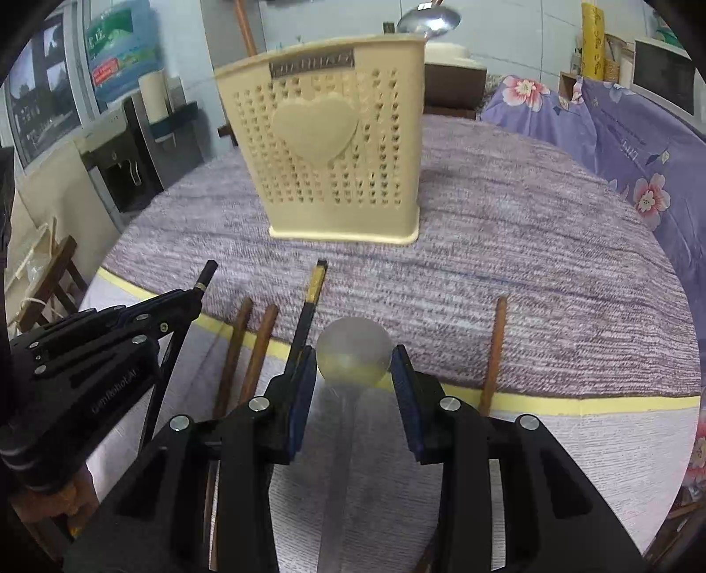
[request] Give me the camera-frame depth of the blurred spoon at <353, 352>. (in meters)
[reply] 0.123m.
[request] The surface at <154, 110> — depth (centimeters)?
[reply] 51.0cm.
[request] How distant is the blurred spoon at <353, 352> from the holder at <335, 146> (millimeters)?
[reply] 127mm.
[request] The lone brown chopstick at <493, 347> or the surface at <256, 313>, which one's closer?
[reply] The lone brown chopstick at <493, 347>.
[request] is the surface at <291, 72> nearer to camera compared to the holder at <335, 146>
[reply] Yes.
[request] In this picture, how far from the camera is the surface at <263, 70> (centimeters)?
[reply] 12.1cm.
